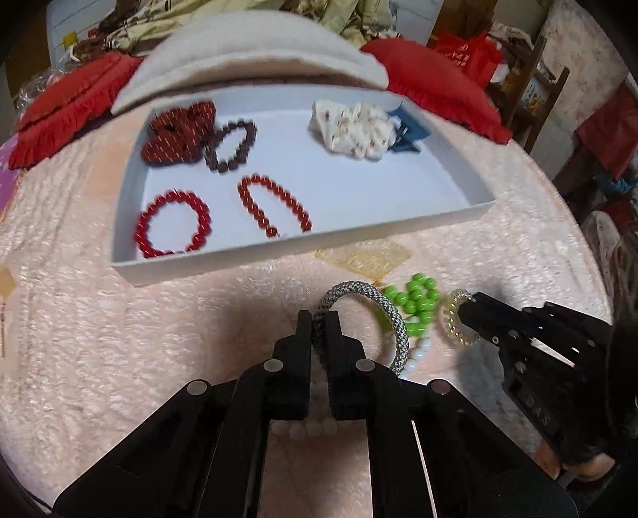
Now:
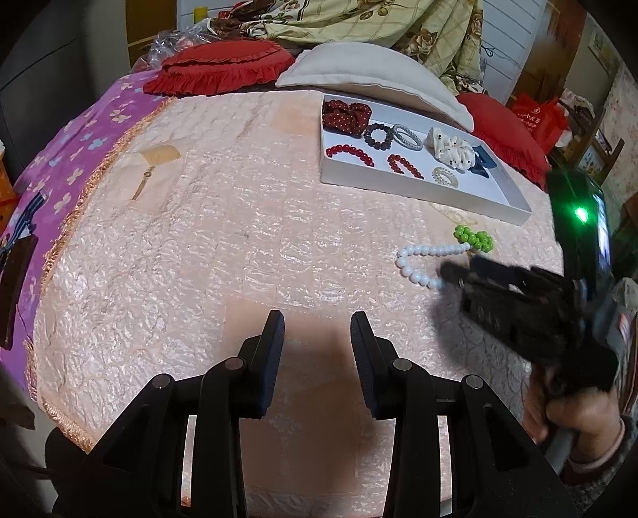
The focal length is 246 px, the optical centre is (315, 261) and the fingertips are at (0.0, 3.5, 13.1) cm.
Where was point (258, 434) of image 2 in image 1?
out of view
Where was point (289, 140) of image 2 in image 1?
[103, 212]
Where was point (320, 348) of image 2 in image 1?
out of view
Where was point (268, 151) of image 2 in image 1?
[78, 248]
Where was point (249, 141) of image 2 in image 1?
[63, 236]
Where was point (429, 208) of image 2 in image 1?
[316, 267]
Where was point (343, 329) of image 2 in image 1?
out of view
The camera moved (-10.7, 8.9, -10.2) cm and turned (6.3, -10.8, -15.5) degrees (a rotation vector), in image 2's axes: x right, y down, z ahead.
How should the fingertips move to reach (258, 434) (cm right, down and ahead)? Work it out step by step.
Match in image 1: out of view, so can't triangulate
Estimated depth ≈ 12.5 cm
Right of the camera ≈ -3.6 cm
Down from the camera ≈ 11.0 cm
Offset = (right, down, depth) - fingertips = (-3.6, 11.0, 12.5) - (0.0, 3.5, 13.1) = (-3.6, 7.5, -0.6) cm
Between the fingers? no
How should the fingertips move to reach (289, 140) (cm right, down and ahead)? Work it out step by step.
Match in image 1: (103, 212)
Lens distortion: too large to triangulate
Estimated depth ≈ 29.3 cm
Right of the camera ≈ -3.5 cm
Down from the camera ≈ -15.7 cm
Offset = (right, down, depth) - fingertips = (-3.5, -15.7, 29.3) - (0.0, 3.5, 13.1) = (-3.5, -19.2, 16.2) cm
Between the fingers? no
